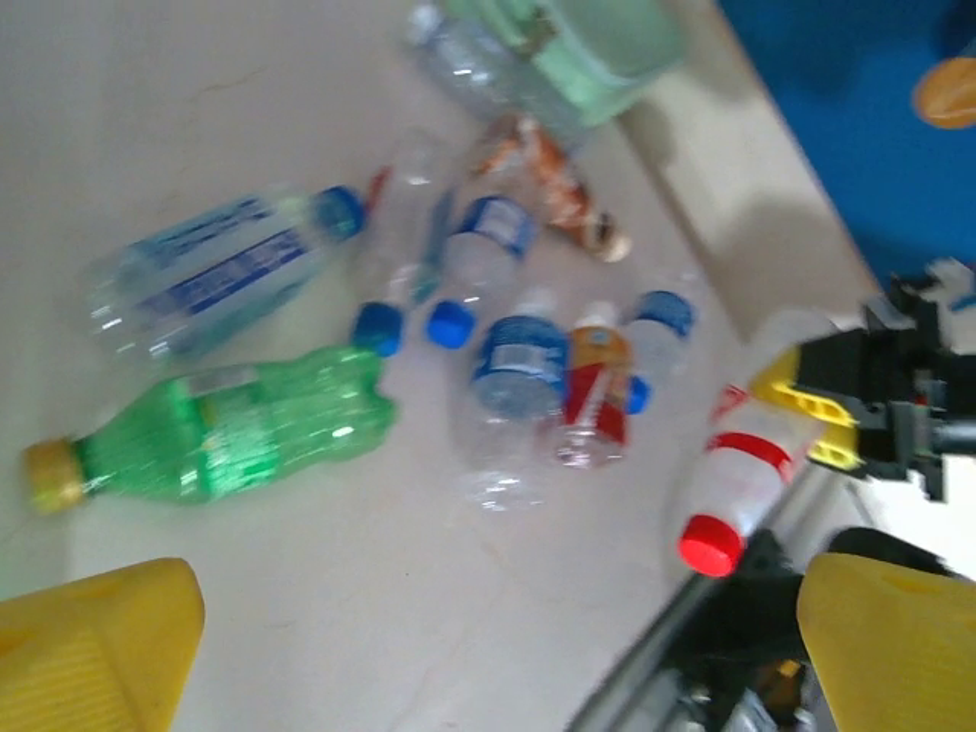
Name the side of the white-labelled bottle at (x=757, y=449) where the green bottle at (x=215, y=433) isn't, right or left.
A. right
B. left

A. right

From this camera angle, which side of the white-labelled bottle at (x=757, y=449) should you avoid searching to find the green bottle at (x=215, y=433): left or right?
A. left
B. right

B. right

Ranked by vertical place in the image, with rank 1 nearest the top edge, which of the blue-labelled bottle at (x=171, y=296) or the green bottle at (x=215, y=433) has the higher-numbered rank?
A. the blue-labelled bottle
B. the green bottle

B. the green bottle

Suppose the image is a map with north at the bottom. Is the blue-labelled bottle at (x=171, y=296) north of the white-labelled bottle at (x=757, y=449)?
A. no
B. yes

A. no

